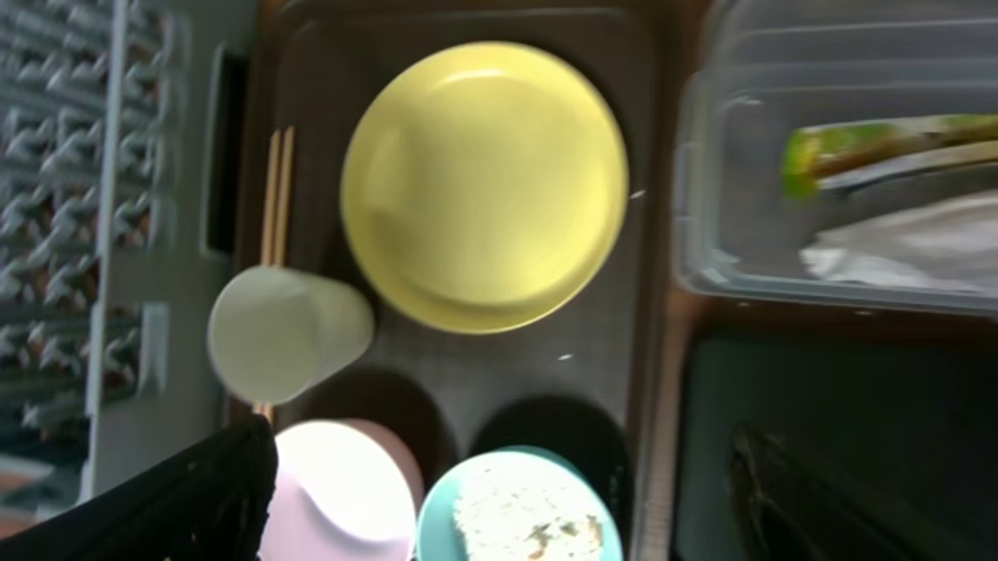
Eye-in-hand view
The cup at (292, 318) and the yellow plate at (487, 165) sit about 0.156 m from each other.
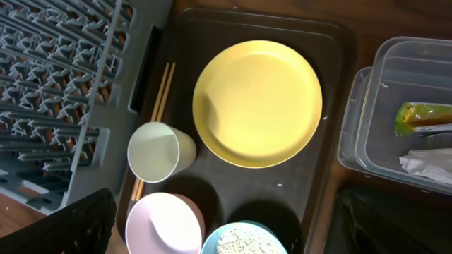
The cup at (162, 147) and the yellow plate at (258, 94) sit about 0.166 m from each other.
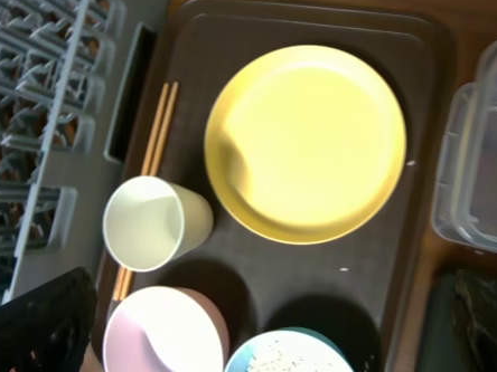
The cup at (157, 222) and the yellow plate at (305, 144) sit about 0.162 m from each other.
